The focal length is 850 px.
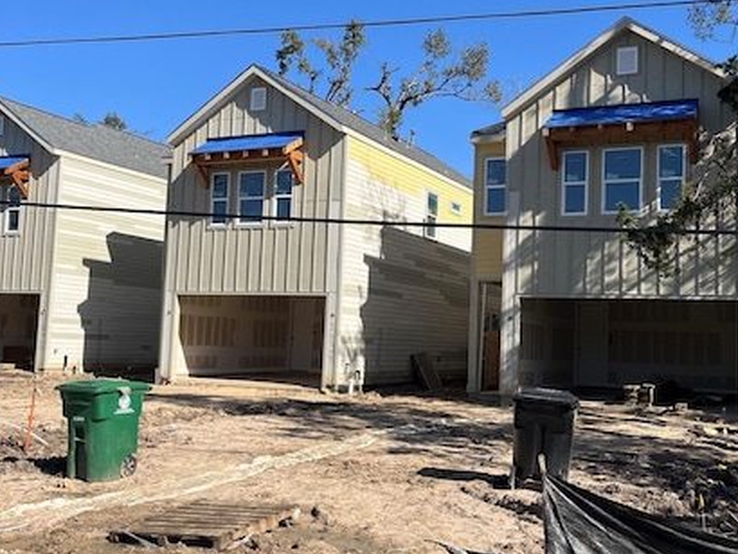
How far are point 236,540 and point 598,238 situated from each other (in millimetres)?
13622

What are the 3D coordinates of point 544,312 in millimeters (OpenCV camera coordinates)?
(4674, 931, 22529)

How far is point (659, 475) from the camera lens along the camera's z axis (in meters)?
11.3

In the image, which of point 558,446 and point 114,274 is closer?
point 558,446

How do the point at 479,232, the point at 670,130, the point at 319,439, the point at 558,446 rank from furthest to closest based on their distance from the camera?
the point at 479,232, the point at 670,130, the point at 319,439, the point at 558,446

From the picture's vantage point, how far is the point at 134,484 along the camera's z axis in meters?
9.94

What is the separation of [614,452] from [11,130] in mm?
21518

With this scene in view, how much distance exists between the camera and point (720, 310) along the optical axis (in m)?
23.1

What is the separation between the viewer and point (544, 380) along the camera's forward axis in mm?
22537

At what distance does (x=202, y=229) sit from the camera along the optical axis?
76.3 ft

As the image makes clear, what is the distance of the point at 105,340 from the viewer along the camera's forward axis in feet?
89.9

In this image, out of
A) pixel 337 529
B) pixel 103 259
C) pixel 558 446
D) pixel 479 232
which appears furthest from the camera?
pixel 103 259

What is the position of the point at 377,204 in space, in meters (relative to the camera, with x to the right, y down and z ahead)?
(0.23, -1.98, 23.18)

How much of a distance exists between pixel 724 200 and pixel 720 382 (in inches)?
298

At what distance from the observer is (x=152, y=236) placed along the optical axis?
29.2m

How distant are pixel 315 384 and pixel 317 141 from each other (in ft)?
21.2

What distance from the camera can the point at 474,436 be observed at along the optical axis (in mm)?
14662

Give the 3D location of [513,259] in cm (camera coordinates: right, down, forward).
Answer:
(341, -40, 1992)

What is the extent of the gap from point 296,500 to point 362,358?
43.0ft

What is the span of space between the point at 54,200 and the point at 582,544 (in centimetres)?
2246

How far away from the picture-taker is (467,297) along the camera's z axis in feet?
94.2

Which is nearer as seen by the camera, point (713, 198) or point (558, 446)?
point (558, 446)

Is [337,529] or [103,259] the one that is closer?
[337,529]
